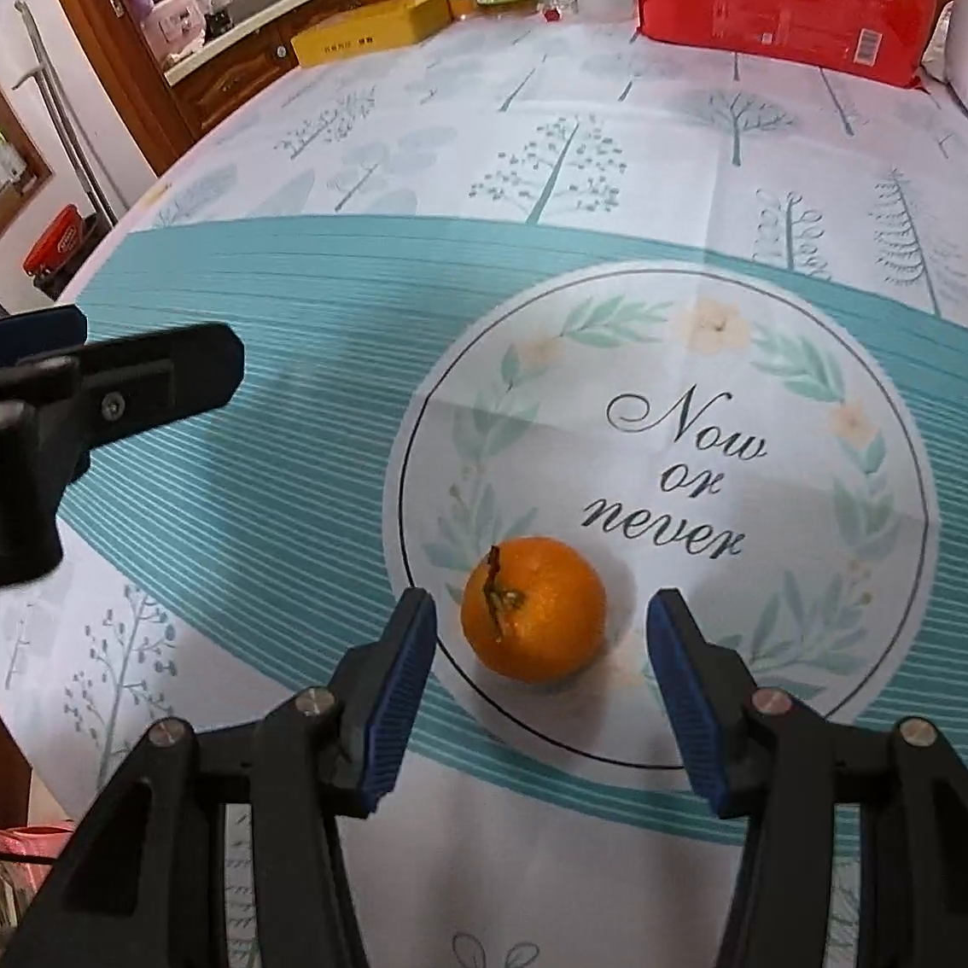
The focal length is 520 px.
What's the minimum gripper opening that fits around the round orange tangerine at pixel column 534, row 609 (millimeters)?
38 millimeters.
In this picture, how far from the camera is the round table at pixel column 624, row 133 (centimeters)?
27.4 centimeters.
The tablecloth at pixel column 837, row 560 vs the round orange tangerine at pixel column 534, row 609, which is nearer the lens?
The round orange tangerine.
